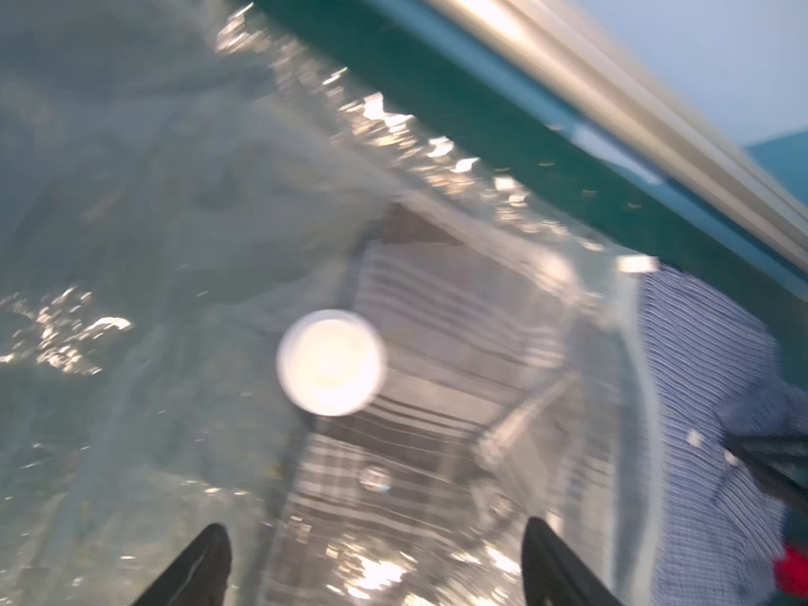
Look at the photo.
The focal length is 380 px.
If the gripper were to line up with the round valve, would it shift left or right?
With the gripper as reference, the round valve sits to the left.
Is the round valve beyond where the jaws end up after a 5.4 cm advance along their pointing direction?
yes
